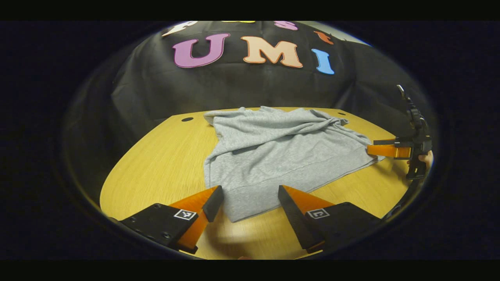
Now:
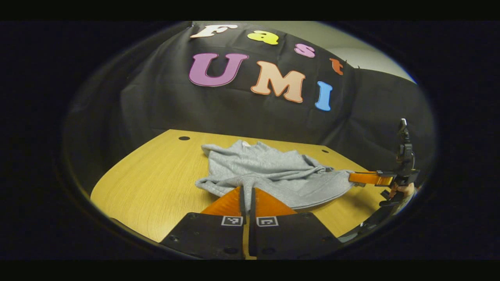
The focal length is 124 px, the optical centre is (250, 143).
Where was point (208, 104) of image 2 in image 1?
[205, 83]
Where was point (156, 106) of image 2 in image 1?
[152, 98]
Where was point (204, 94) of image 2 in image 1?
[196, 75]
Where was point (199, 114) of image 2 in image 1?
[197, 94]
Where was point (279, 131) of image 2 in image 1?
[286, 98]
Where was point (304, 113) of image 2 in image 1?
[308, 77]
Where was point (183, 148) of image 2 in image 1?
[186, 128]
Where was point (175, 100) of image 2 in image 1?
[170, 87]
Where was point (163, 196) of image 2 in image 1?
[164, 181]
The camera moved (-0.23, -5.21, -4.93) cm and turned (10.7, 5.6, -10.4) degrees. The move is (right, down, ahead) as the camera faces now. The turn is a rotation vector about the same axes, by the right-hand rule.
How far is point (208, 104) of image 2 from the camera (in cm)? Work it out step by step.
In image 1: (205, 83)
Lens distortion: too large to triangulate
Depth by eye ≈ 67.7 cm
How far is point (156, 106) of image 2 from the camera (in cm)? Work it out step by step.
In image 1: (152, 98)
Lens distortion: too large to triangulate
Depth by eye ≈ 58.3 cm
